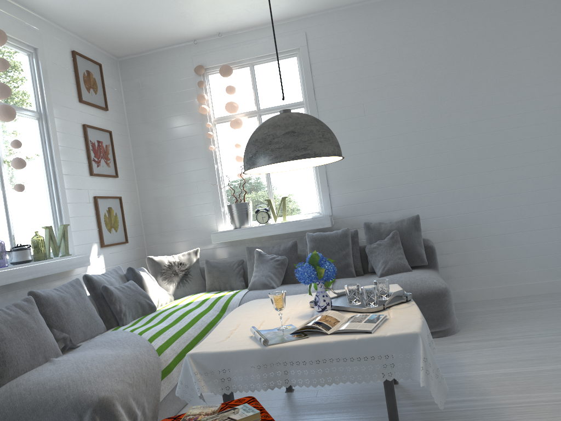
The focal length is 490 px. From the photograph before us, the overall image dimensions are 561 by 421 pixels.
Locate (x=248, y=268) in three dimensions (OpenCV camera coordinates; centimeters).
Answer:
(-38, 58, 572)

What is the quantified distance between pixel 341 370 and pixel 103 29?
4907 millimetres

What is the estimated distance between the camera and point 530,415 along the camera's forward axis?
2.72 meters

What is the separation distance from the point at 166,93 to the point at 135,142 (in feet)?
2.50

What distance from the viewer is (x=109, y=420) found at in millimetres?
2721

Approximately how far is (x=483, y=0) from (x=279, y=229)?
3.51 meters

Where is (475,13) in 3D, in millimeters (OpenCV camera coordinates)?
(2232, -2358, 5567)

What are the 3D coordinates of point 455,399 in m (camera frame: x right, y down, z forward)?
(1.11, 1.14, 3.07)

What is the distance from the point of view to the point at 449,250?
5.72 metres

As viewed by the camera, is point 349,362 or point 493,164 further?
point 493,164

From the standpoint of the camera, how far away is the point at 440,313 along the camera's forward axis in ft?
14.5

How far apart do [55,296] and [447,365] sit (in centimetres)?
311

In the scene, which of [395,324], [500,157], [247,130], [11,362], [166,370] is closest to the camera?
[395,324]

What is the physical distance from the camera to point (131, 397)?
2.94 metres

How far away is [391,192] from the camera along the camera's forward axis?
5.82 metres

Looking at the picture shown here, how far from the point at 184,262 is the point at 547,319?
3.86 m

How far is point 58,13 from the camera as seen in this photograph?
4953 mm

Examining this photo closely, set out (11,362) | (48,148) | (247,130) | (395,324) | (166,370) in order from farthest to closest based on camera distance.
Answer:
1. (247,130)
2. (48,148)
3. (166,370)
4. (11,362)
5. (395,324)

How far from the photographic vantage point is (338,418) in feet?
9.98

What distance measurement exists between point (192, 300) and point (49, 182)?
1856 mm

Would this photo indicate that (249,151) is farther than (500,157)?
No

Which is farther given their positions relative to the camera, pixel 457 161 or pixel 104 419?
pixel 457 161

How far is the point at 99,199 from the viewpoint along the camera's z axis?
18.1 ft
